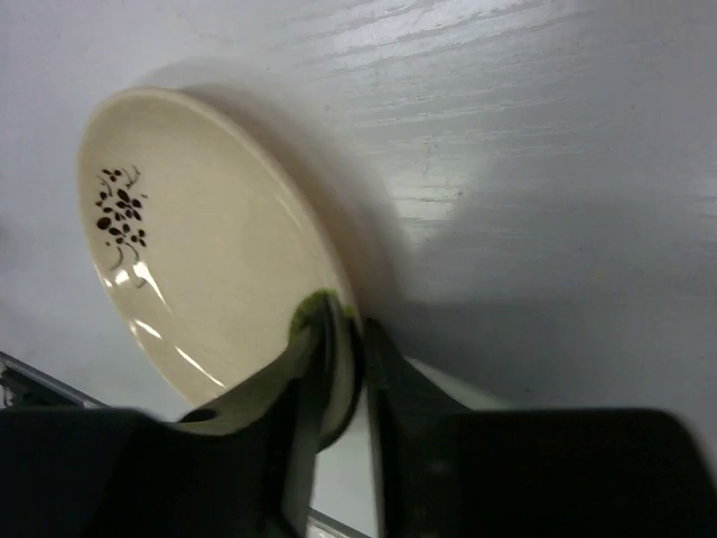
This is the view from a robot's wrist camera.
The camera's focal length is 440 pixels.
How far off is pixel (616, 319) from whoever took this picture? 0.107 meters.
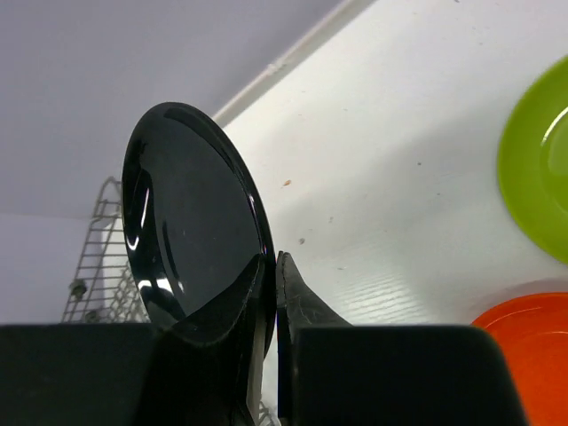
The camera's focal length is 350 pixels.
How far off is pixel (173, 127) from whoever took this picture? 0.182 meters.
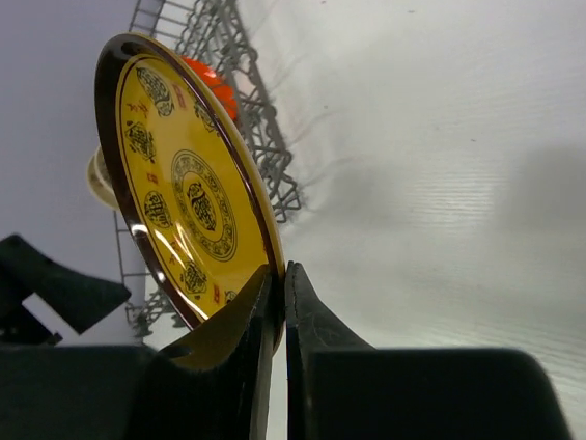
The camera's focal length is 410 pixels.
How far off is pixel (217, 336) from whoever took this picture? 0.081 meters.
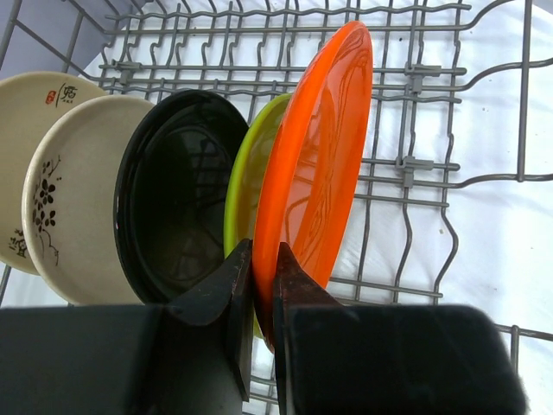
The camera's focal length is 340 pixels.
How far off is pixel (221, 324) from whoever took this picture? 0.064 meters.
